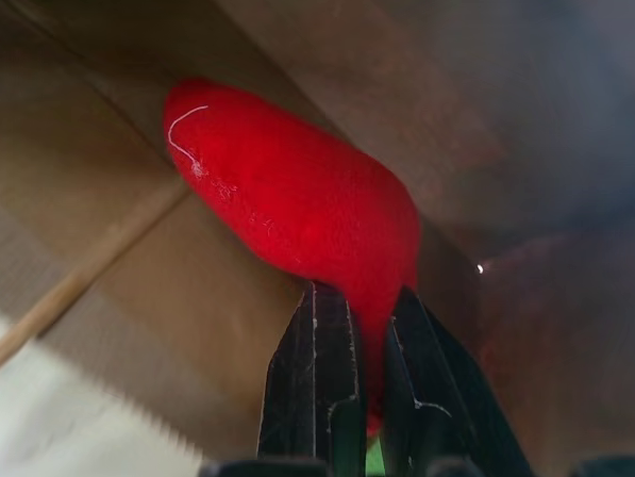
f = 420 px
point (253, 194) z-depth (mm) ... 94
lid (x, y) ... can't see any lid
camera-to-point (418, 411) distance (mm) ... 63
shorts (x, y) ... not in frame
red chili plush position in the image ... (305, 196)
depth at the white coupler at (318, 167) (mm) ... not in frame
